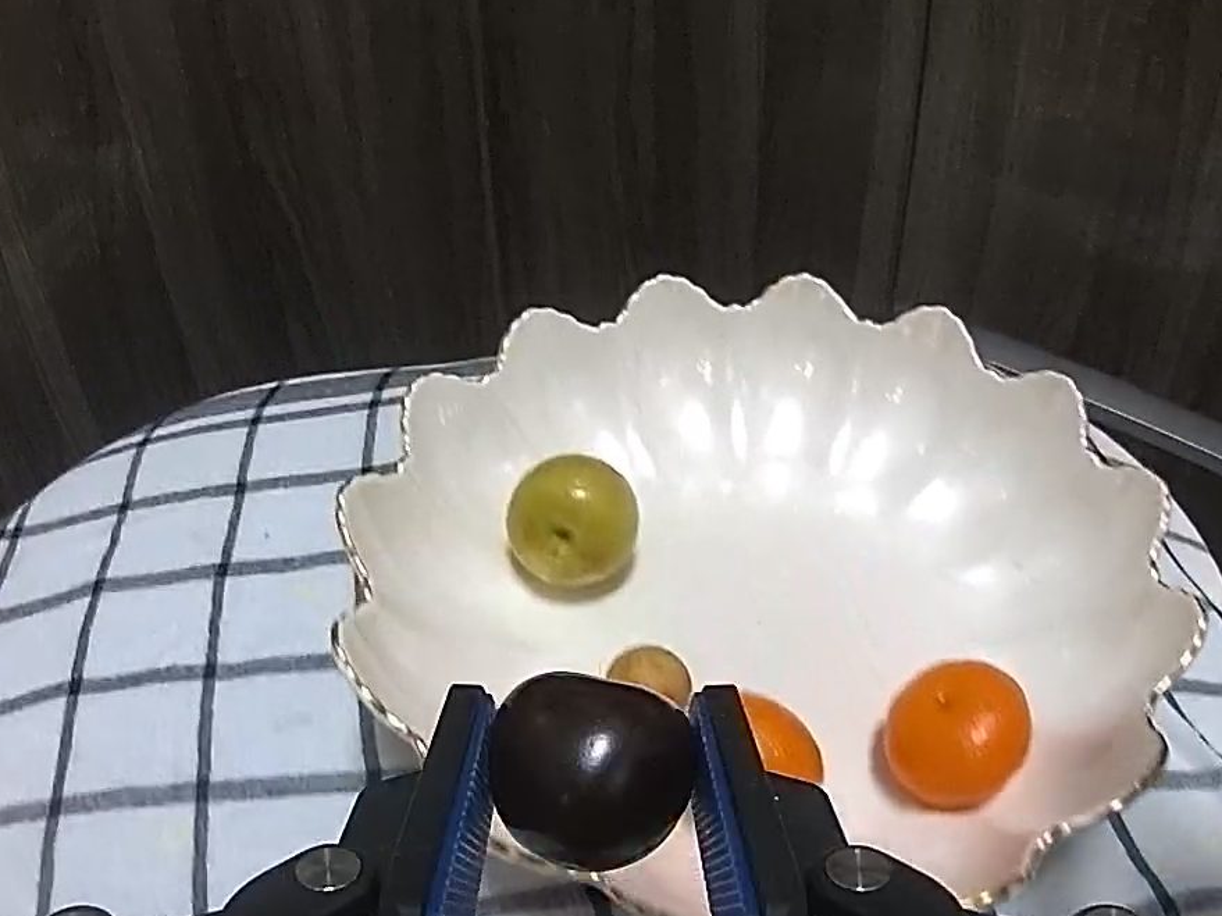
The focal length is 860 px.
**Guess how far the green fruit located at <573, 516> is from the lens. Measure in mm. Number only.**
296

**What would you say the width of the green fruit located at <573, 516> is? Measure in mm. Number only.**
46

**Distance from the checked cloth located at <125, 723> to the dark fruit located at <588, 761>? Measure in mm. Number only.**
250

